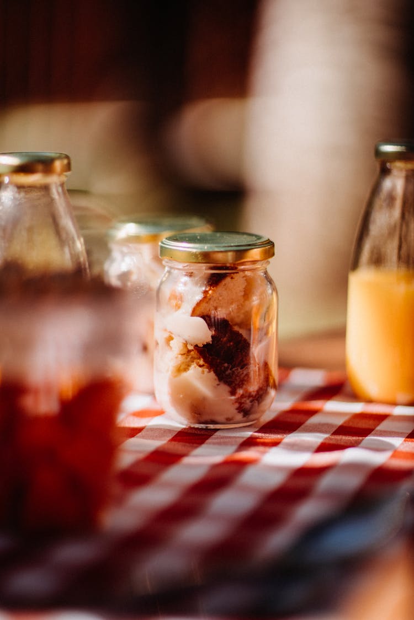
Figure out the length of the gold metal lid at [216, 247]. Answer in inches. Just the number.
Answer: 2.4
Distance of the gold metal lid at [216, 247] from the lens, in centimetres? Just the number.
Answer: 61.3
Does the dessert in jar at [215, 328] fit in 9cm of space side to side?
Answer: Yes.
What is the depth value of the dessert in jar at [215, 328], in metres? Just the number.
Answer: 0.615
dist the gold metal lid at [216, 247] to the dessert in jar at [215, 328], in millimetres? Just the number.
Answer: 44
